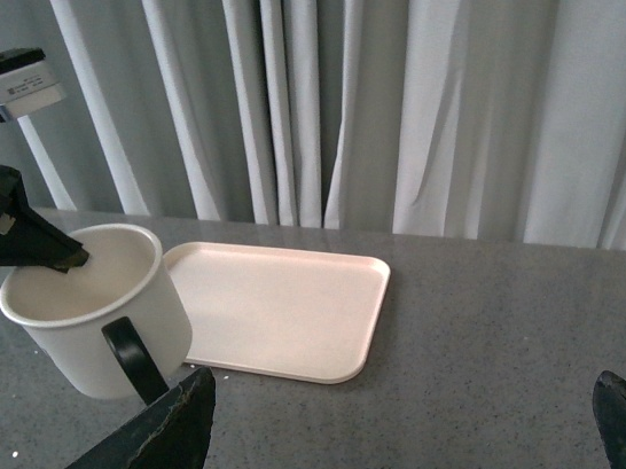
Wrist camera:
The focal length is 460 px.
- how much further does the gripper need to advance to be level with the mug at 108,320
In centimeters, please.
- roughly 14.6 centimeters
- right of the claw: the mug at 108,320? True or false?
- false
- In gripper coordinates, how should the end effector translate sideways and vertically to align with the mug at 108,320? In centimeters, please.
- 16.3 centimeters left; 8.7 centimeters down
